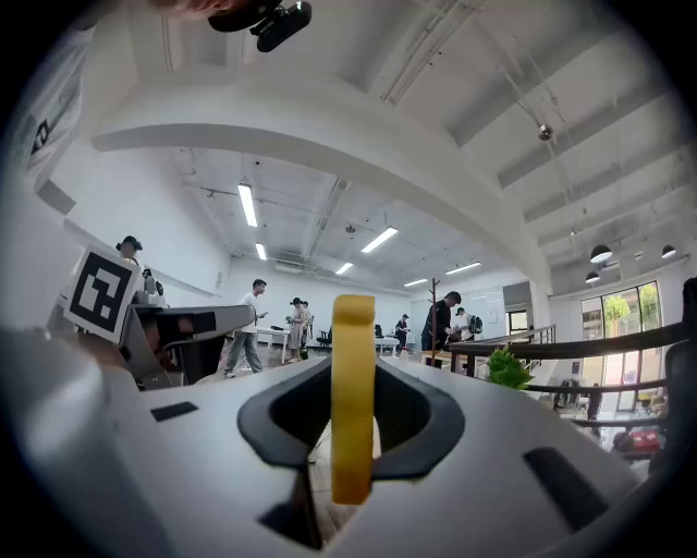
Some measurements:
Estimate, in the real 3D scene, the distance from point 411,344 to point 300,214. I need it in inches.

The distance is about 256.1 in.

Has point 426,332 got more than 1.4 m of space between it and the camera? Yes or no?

Yes.

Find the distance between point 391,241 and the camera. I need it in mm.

I'd say 5090 mm.

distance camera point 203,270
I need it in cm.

Depth: 379.0 cm.

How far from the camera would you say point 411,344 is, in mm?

It's roughly 6596 mm from the lens.

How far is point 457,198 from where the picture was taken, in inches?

The camera is 55.0 in from point 457,198.

